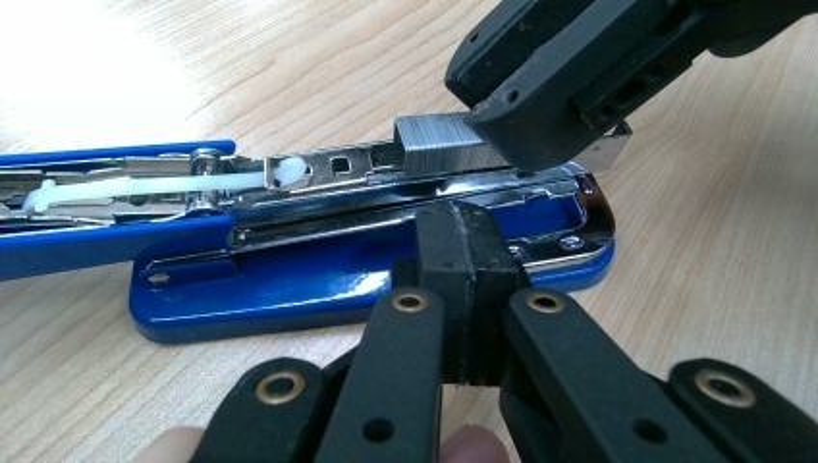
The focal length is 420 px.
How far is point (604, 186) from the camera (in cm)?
14.8
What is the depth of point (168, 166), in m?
0.097
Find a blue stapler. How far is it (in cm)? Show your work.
Position in the image: (263, 242)
Opposite edges: (309, 153), (325, 324)
Span in pixels = √((325 - 309)² + (324 - 153)²) = 172 px
Actual span ≈ 4.3 cm
Depth = focal length · actual span / span in pixels = 420 · 4.3 / 172 = 10.5 cm
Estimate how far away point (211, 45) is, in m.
0.178
